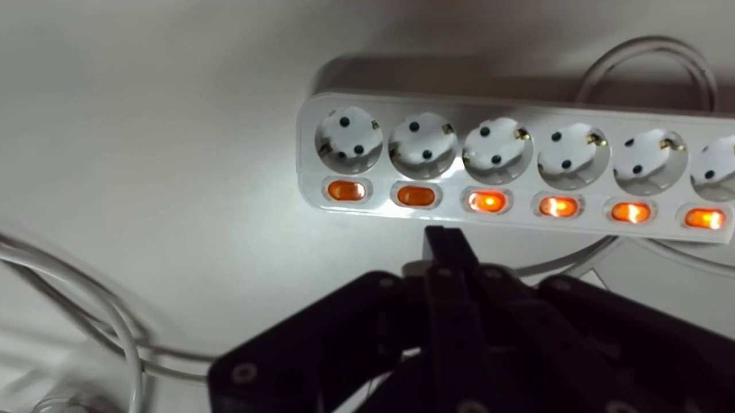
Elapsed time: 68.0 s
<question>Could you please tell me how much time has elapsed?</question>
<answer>68.0 s</answer>
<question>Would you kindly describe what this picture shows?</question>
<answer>A black gripper is positioned near a white power strip with a row of round sockets and orange switches, some of them lit, on a pale surface with cables around it.</answer>
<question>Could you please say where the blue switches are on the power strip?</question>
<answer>The switches are orange, not blue; they're below the sockets.</answer>
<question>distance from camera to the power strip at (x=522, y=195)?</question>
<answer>around 24.9 centimetres</answer>
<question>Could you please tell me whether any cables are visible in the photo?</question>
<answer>Yes, there are.</answer>
